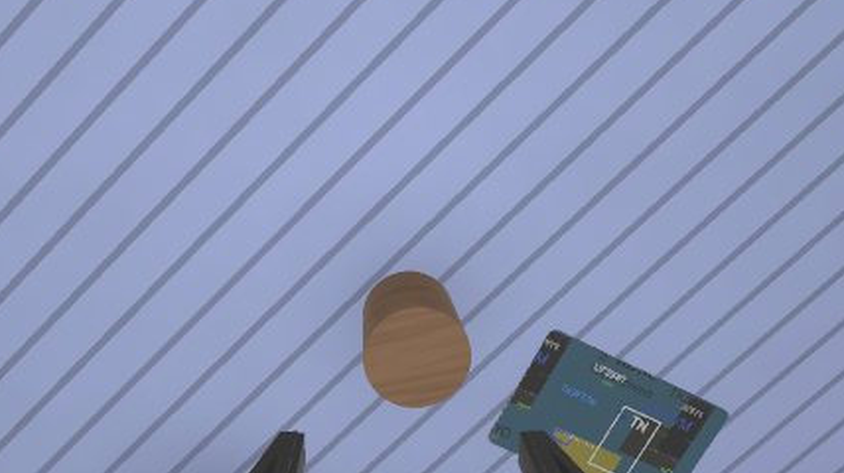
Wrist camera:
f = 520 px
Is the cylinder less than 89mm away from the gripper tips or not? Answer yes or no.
Yes.

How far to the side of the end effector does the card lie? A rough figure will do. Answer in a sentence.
I'd say 86mm right.

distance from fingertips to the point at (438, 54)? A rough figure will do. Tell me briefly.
Something like 123mm.

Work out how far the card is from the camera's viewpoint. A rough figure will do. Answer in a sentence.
I'd say 212mm.

